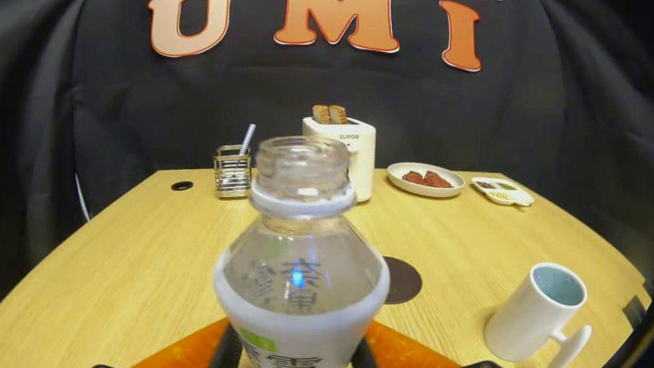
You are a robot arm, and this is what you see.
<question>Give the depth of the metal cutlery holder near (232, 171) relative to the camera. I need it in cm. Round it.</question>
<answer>54 cm.</answer>
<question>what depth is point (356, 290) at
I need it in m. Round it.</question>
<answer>0.08 m.</answer>
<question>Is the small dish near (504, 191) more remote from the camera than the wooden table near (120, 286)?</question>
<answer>Yes.</answer>
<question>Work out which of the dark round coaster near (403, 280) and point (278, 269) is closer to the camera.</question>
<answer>Point (278, 269).</answer>
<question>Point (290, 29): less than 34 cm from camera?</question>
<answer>No.</answer>
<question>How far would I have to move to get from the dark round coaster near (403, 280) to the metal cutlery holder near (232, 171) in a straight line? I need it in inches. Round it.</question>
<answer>16 in.</answer>
